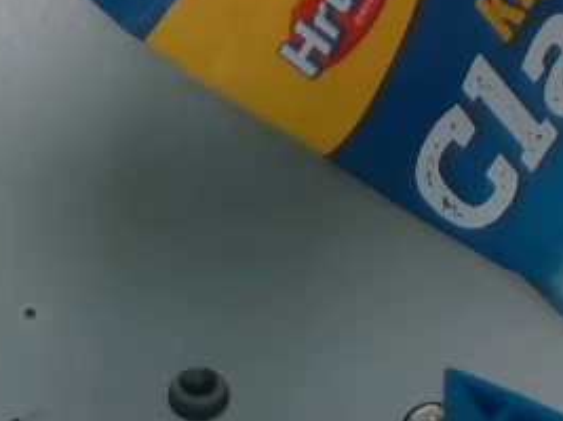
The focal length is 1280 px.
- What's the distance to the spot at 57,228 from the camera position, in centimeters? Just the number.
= 35.3
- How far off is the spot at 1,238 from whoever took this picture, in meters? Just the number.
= 0.353
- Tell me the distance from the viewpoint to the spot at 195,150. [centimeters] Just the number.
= 34.9
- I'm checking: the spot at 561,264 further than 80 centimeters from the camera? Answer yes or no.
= No
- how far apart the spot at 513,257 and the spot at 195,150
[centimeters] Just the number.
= 8.9
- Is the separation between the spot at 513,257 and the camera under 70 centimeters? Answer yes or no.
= Yes
